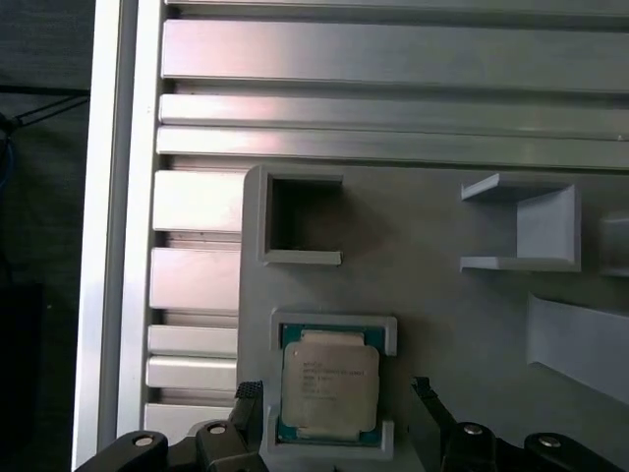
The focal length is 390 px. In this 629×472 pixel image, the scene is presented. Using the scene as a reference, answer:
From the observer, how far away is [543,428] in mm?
187

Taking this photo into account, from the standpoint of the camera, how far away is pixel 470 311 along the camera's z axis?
18.8cm

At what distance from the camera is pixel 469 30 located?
198 millimetres

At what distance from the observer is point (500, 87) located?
0.20m

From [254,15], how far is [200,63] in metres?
0.04

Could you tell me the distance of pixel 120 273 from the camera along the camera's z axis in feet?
0.66

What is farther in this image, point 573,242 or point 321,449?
point 321,449

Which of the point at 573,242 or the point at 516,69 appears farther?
the point at 516,69

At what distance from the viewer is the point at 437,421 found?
0.11m

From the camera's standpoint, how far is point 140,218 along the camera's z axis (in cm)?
20.0

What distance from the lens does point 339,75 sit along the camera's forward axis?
0.20m

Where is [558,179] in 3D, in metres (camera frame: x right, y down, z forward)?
(0.096, -0.024, 0.151)

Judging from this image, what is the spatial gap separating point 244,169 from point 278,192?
0.04 meters

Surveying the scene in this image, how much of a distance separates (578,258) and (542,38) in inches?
4.79

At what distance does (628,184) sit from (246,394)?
203mm

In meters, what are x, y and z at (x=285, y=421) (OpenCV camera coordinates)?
(-0.012, 0.081, 0.174)

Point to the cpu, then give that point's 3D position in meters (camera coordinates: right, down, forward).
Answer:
(329, 386), at (0.008, 0.065, 0.172)

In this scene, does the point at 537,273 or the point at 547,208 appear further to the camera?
the point at 537,273
